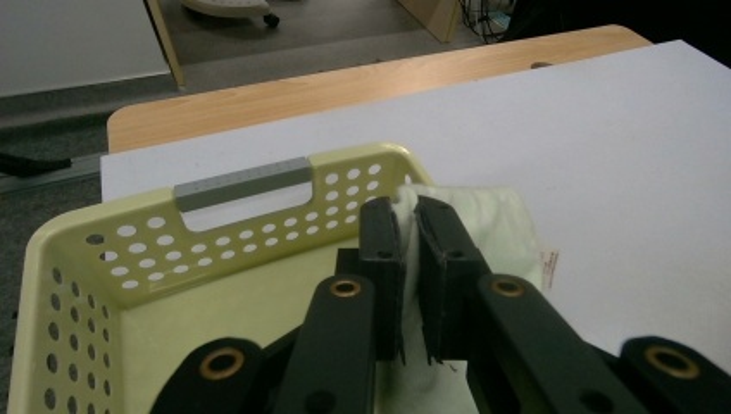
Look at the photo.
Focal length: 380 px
Which is more close to camera, the spot at pixel (650, 178) or the spot at pixel (100, 380)?
Answer: spot at pixel (100, 380)
When you look at this picture and think about how far things are from the camera, which would you say is nearer, the spot at pixel (635, 273) or the spot at pixel (62, 76)?
Answer: spot at pixel (635, 273)
Give me the range from the camera to the spot at pixel (30, 383). Measure in centimeters.
Answer: 14.4
From the camera, how far is the spot at pixel (288, 90), in centimeters?
Answer: 43.9
For this image, determine the depth of the spot at pixel (195, 92). Measure in centimeters.
Answer: 131.9
